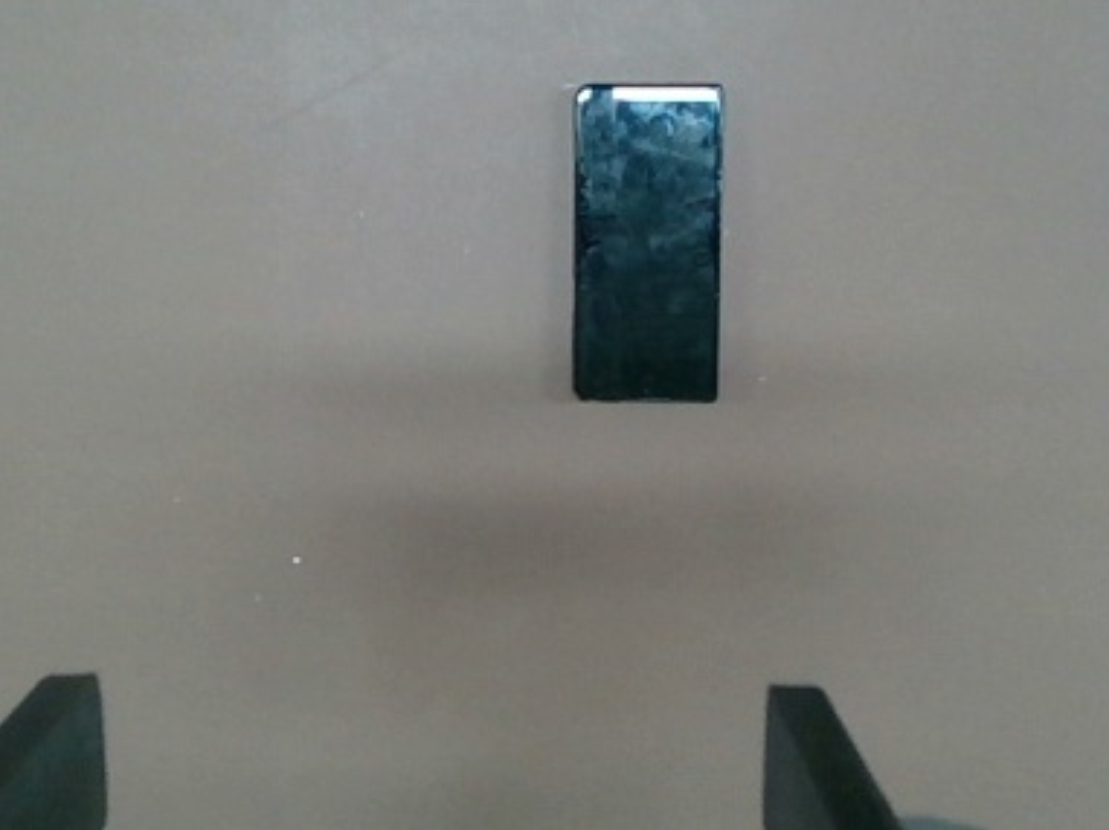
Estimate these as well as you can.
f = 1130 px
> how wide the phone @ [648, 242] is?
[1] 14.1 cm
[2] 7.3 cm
2
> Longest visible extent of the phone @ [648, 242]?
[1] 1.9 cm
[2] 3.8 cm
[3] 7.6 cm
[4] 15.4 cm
4
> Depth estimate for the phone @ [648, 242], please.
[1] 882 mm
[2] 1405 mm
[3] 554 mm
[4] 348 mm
3
